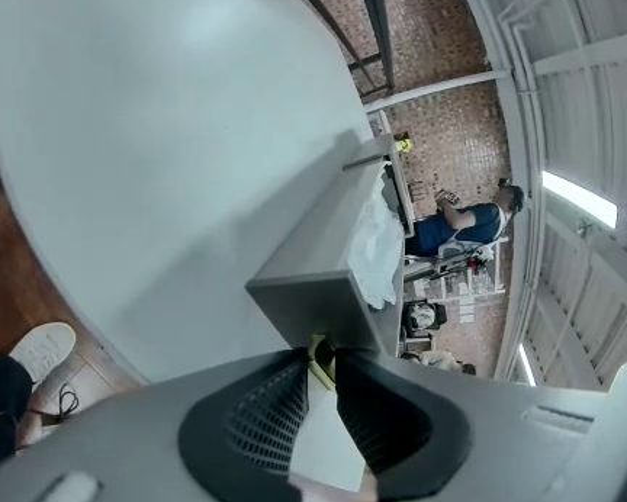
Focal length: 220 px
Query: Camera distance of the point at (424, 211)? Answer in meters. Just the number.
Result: 2.992
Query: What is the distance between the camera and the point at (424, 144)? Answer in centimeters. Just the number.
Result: 253.4
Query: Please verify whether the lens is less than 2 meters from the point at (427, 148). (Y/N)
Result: N
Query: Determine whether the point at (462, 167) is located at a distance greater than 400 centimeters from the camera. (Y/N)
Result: N
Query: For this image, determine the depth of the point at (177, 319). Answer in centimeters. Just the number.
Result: 7.9
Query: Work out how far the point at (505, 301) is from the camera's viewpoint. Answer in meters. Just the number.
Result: 3.216
